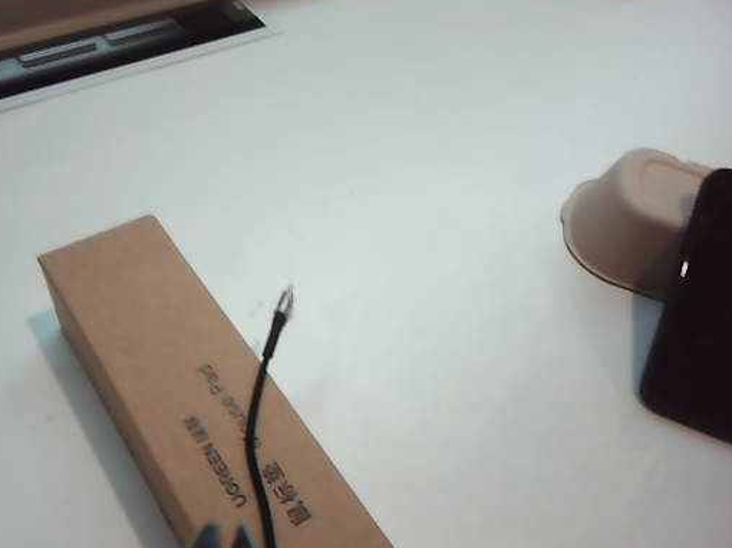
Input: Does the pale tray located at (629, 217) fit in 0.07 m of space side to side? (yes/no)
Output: No
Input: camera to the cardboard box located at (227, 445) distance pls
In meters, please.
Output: 0.286 m
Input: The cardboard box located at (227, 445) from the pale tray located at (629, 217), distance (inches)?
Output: 12.8 in
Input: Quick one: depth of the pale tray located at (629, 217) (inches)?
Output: 17.5 in
